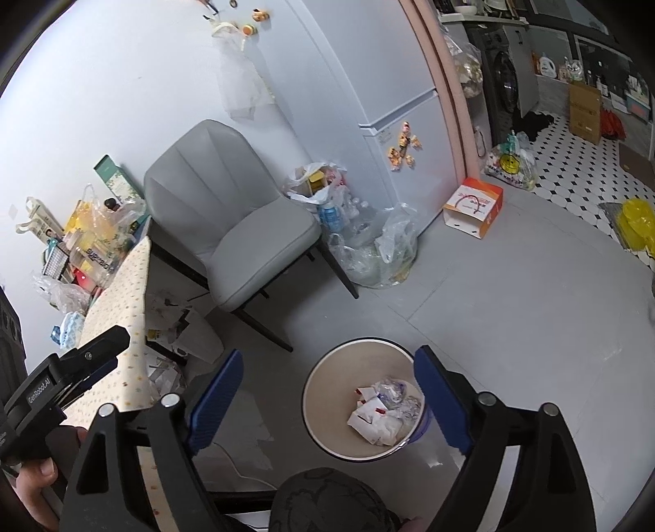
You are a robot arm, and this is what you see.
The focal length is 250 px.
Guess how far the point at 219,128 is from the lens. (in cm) 79 centimeters
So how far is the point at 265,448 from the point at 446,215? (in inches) 51 inches
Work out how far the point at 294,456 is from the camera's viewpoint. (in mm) 777 millimeters
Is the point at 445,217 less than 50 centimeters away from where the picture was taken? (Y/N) N
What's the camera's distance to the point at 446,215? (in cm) 104 centimeters
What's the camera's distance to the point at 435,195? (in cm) 101 centimeters
